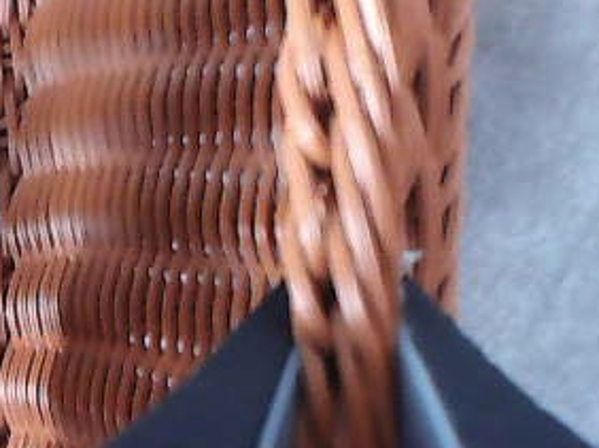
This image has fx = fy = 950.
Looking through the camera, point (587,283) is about 25.2 centimetres away.
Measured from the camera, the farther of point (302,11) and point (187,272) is point (187,272).
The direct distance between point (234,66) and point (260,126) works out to 1.8 centimetres.
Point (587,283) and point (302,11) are 16.3 centimetres apart.
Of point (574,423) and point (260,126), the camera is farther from point (574,423).
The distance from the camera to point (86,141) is 25.5 centimetres.
